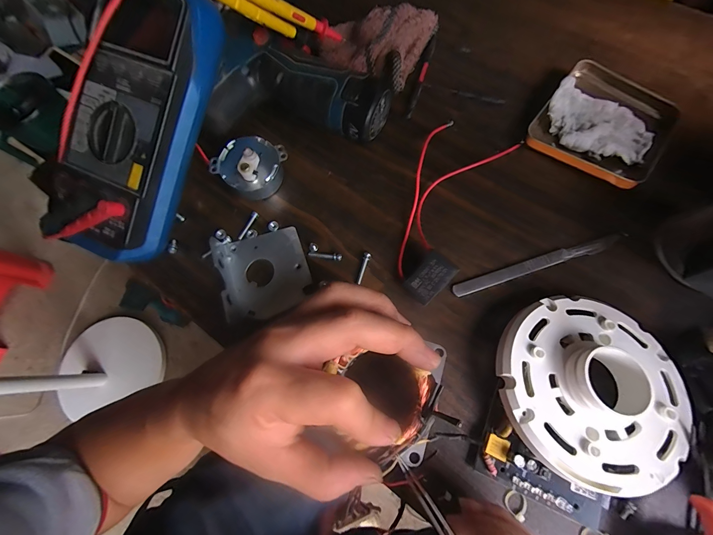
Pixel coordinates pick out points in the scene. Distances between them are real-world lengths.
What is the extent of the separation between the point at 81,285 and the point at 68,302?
6.8 cm

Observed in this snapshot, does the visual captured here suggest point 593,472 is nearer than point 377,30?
Yes

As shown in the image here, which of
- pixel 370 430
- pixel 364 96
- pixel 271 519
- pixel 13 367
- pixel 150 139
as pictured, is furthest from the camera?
pixel 13 367

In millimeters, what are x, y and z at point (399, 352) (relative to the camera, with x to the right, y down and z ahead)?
(23, 45, 164)

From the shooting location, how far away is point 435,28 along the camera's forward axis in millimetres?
313

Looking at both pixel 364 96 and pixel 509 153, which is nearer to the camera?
pixel 364 96

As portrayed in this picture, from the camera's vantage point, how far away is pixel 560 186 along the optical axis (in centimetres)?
26.3

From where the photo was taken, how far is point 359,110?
248 mm

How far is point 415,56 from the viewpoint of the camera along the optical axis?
11.86 inches

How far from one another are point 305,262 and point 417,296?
3.65 inches

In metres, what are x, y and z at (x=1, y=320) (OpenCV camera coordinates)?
(-1.170, 0.173, 1.022)

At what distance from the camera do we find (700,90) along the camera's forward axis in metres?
0.282

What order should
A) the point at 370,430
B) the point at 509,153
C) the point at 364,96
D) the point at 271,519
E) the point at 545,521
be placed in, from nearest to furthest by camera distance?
the point at 370,430
the point at 545,521
the point at 364,96
the point at 509,153
the point at 271,519

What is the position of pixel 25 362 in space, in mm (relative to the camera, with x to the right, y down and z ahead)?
(-1081, 309, 1013)

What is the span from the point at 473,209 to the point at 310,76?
0.173 meters

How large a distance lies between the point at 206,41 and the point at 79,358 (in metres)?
1.140

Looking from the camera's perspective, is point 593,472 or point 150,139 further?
point 150,139

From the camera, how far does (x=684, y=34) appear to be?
11.90 inches

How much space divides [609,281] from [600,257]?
0.75 inches

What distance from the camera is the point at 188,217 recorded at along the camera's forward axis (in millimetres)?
275

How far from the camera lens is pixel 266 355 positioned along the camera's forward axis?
0.517 feet

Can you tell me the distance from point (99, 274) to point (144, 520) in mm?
962

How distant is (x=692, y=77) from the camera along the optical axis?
0.289 meters
